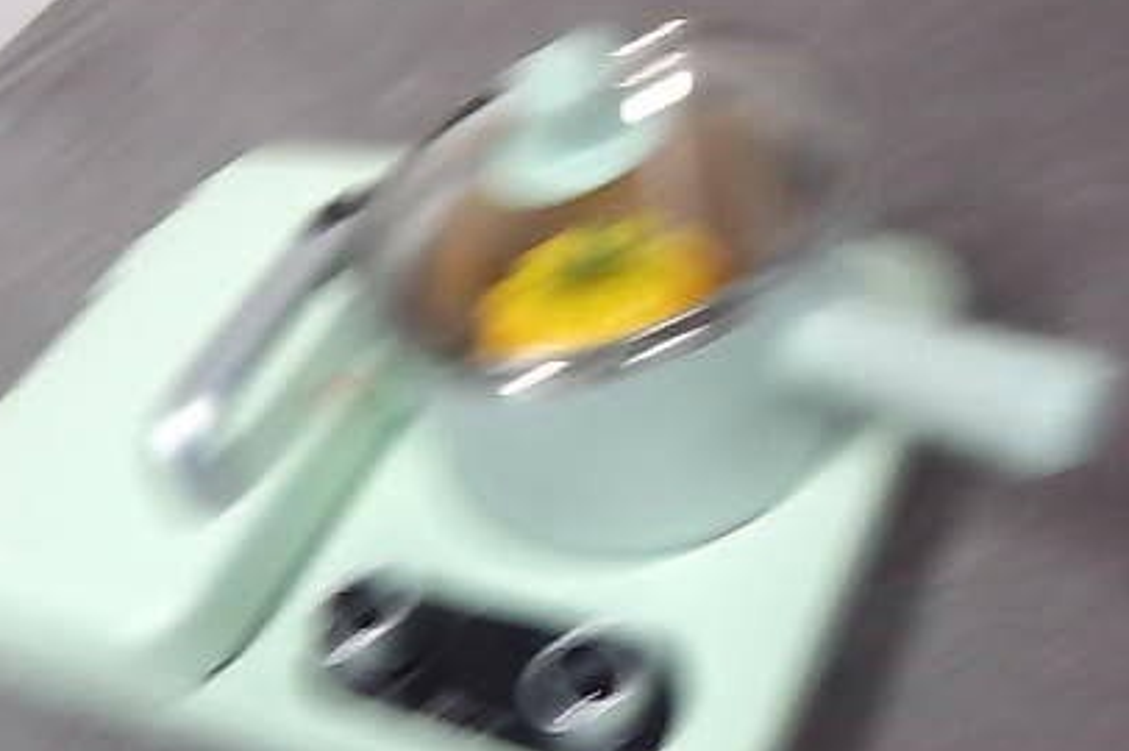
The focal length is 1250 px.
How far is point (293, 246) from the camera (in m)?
0.464
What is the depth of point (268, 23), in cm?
89.3
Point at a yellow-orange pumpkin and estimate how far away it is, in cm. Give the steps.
Pixel: (599, 282)
Endpoints: (478, 316), (716, 251)
Size in pixels = sqrt((716 - 478)**2 + (316 - 251)**2) = 247 px
Actual size ~ 8.5 cm
Distance = focal length * actual size / size in pixels = 1250 * 8.5 / 247 = 43.0 cm
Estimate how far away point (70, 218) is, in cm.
79.8
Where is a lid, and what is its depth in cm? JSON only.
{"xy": [593, 162], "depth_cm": 37.5}
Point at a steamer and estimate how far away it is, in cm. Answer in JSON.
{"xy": [649, 424], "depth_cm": 36.6}
